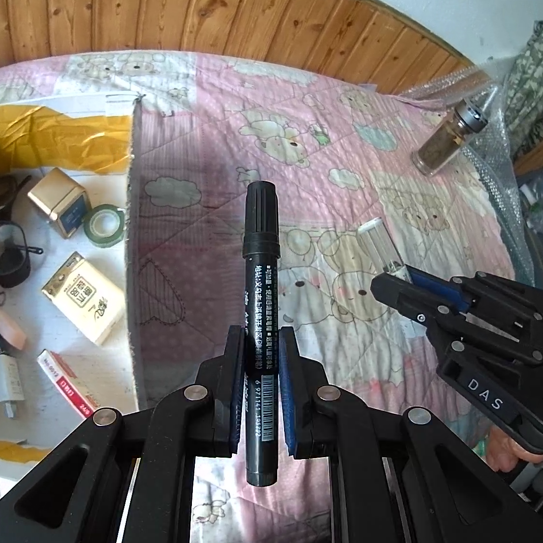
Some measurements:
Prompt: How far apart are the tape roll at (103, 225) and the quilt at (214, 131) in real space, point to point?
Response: That's roughly 204 millimeters.

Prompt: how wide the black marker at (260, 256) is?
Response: Something like 13 millimeters.

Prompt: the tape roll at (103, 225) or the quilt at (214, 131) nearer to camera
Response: The tape roll is closest.

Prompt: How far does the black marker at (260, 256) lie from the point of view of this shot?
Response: Roughly 119 millimeters from the viewpoint.

